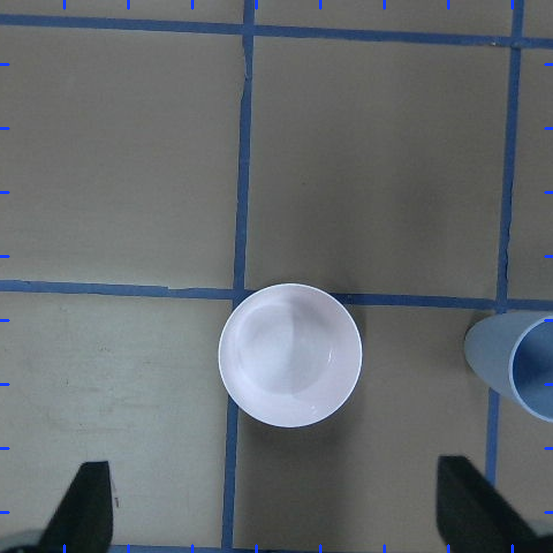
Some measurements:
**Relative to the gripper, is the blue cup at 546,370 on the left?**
No.

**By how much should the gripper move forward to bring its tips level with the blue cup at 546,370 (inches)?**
About 11.2 inches along the axis.

